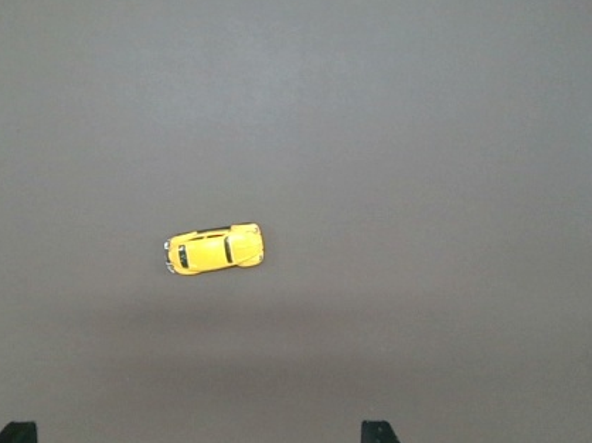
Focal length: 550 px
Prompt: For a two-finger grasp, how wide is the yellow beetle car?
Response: approximately 4.5 cm

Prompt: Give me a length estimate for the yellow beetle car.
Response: approximately 10.8 cm

